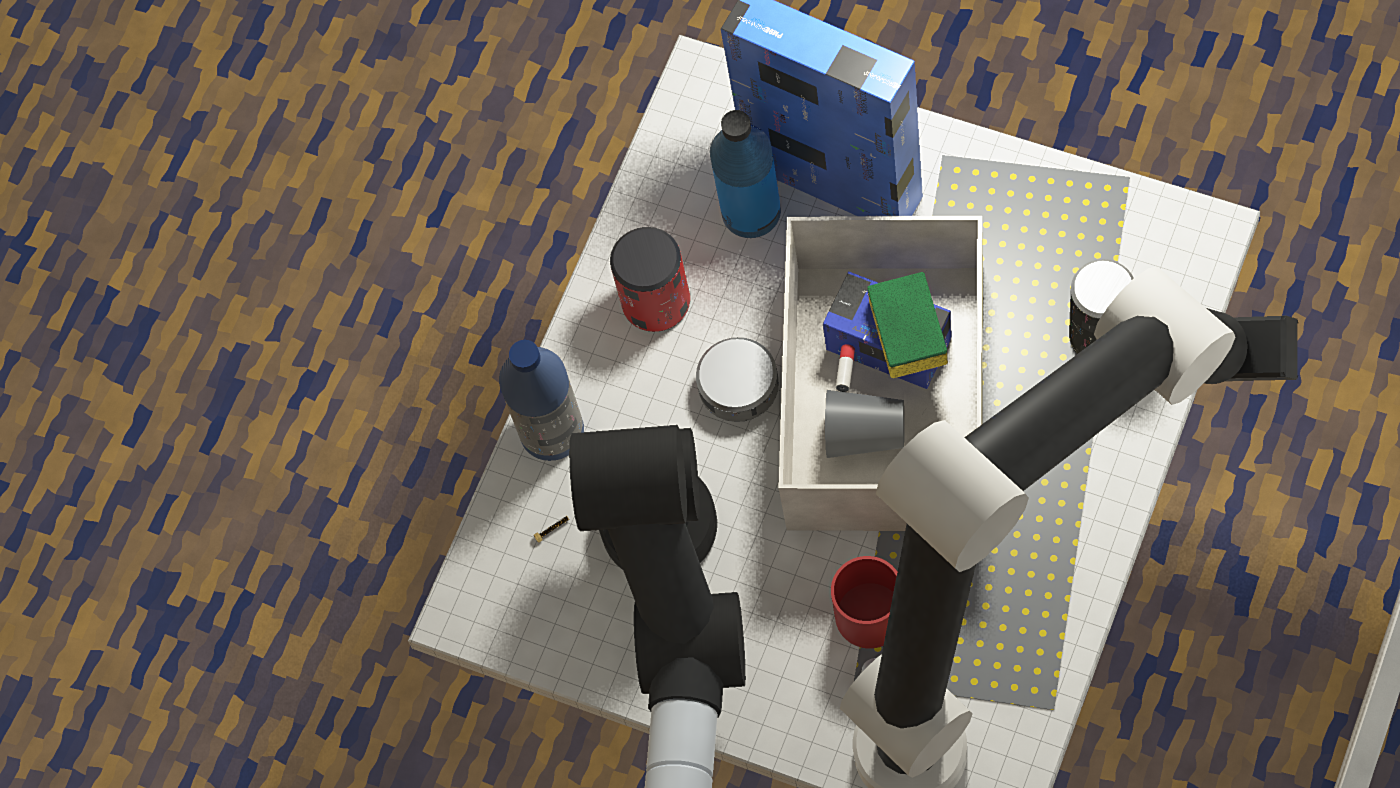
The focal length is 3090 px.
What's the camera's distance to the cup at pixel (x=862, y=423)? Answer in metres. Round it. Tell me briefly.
Looks like 3.1 meters.

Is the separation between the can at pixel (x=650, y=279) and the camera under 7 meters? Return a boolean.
True

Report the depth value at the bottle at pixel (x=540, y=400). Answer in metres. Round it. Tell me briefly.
3.1 meters.

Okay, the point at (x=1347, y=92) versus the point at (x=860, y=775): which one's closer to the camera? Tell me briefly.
The closer one is the point at (x=860, y=775).

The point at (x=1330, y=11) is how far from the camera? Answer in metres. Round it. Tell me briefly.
Close to 4.3 meters.

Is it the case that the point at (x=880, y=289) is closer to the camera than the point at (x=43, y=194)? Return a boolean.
True

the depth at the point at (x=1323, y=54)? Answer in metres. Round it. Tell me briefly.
It's 4.3 meters away.

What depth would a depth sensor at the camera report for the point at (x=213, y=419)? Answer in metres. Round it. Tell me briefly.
The depth is 4.2 meters.

